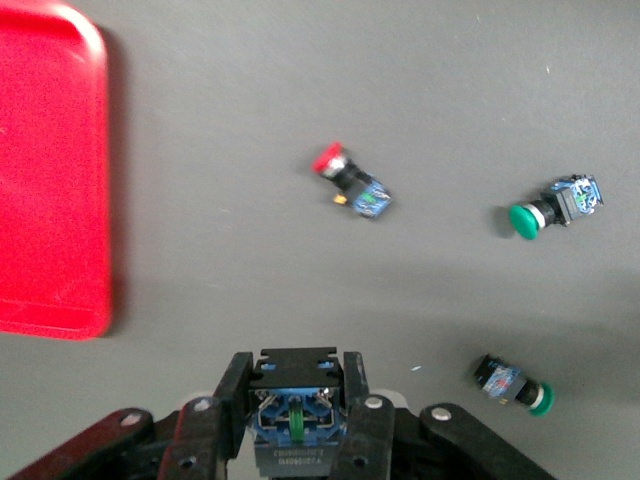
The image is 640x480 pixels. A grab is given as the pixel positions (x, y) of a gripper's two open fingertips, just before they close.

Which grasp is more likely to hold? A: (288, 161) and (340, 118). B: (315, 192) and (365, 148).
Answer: B

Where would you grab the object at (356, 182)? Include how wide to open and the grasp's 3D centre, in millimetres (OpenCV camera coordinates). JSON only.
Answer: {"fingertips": [[328, 206], [371, 161]], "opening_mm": 62, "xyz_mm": [27, -61, 393]}

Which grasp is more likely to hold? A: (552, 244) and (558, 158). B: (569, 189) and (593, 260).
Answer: A

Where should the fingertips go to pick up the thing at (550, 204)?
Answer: [[543, 180], [562, 232]]

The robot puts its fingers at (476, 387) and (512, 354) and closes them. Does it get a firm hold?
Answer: Yes

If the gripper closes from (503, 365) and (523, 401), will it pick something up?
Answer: No

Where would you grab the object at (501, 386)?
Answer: [[495, 401], [529, 364]]

